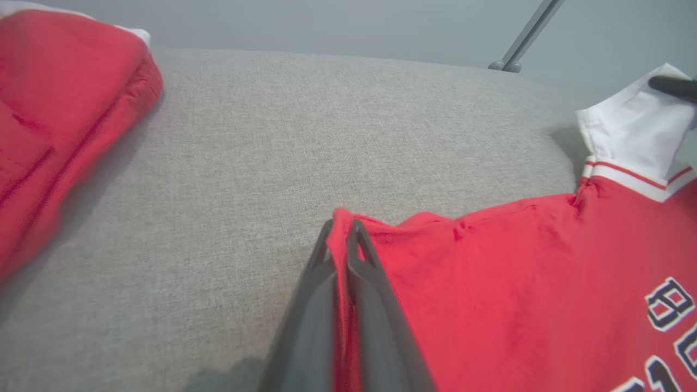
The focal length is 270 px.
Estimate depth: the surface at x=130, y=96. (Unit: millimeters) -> approx. 137 mm
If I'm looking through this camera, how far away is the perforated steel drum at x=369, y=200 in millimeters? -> perforated steel drum not found
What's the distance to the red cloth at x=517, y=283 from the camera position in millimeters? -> approx. 147 mm
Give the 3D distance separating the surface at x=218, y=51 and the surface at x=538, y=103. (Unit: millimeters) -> approx. 336 mm
